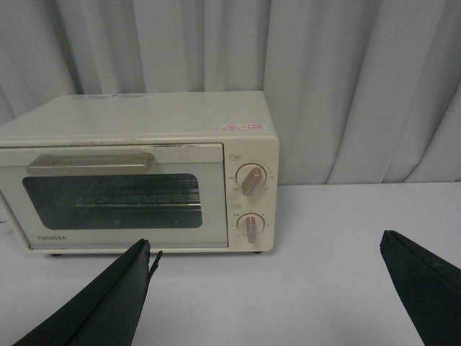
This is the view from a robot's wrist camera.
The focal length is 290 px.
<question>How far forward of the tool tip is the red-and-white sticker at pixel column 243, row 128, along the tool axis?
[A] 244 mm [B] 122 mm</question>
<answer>[A] 244 mm</answer>
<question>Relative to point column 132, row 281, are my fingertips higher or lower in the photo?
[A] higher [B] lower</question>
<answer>[A] higher</answer>
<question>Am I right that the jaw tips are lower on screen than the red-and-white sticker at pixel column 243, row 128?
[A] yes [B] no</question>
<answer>[A] yes</answer>
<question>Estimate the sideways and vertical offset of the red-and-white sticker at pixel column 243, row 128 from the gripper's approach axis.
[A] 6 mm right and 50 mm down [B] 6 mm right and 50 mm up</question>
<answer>[A] 6 mm right and 50 mm down</answer>
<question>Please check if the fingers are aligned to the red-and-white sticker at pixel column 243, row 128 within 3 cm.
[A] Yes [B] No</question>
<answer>[B] No</answer>
